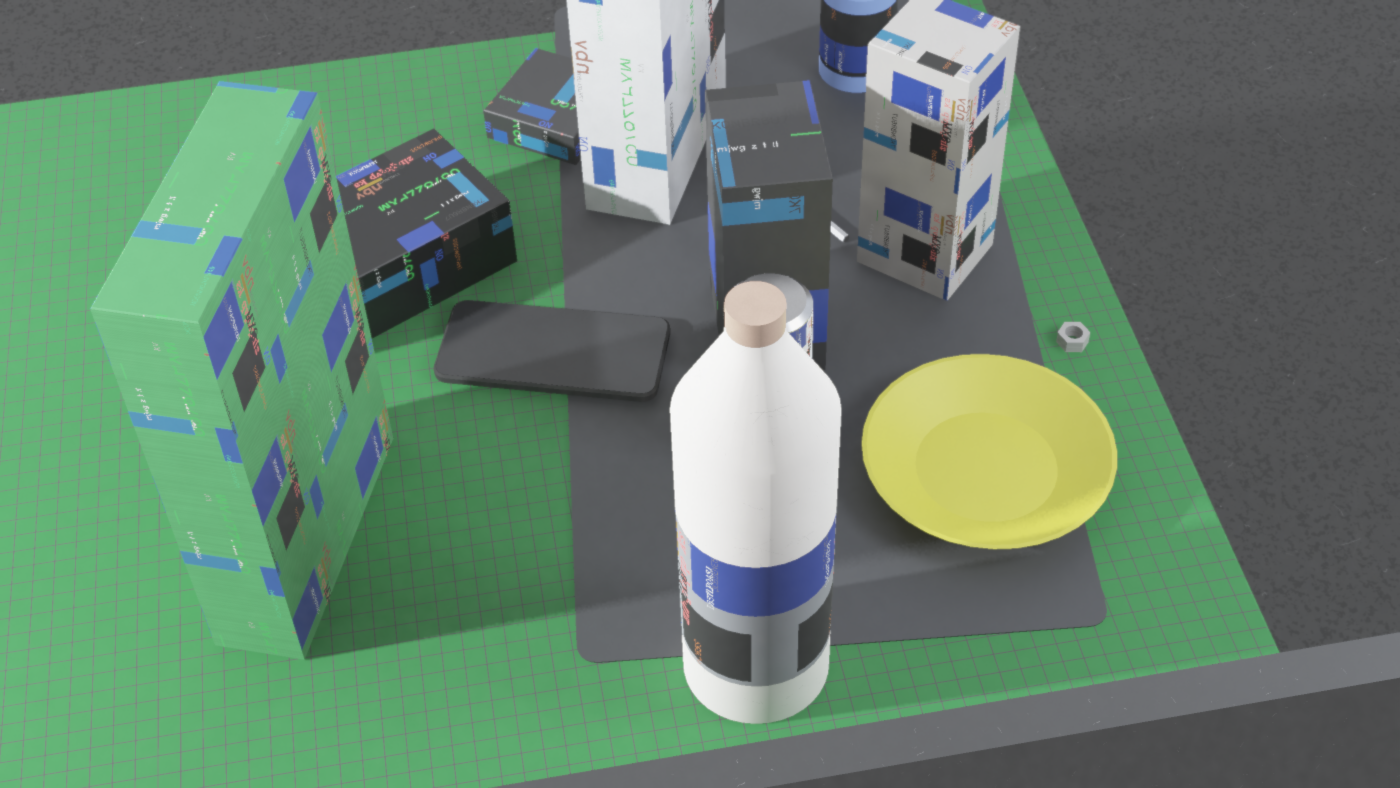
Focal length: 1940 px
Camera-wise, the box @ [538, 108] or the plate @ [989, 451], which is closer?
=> Between the box @ [538, 108] and the plate @ [989, 451], the lens is nearest to the plate.
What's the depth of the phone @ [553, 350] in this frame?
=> From the lens, the phone @ [553, 350] is about 1.34 meters away.
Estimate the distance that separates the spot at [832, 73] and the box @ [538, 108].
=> Going straight from the spot at [832, 73] to the box @ [538, 108] covers 0.23 meters.
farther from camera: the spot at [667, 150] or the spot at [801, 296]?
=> Of the pair the spot at [667, 150] and the spot at [801, 296], the one farther out is the spot at [667, 150].
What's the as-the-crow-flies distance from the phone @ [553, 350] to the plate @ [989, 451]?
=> From the phone @ [553, 350] to the plate @ [989, 451] it is 0.31 meters.
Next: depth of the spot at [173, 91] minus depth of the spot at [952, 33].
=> The difference in camera distance, the spot at [173, 91] minus the spot at [952, 33], is 0.29 meters.
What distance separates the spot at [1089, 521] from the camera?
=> Seen from the camera, the spot at [1089, 521] lies at a depth of 1.24 meters.
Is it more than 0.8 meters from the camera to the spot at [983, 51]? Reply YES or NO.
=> YES
